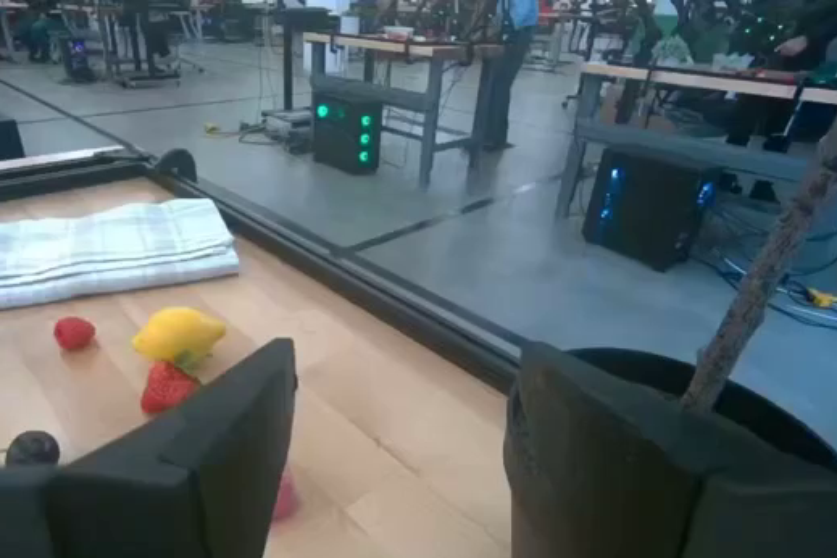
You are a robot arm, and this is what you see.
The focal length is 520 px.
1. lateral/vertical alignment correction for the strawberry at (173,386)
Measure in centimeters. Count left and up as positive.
+12.2, -11.3
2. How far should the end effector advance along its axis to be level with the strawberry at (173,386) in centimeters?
18.5
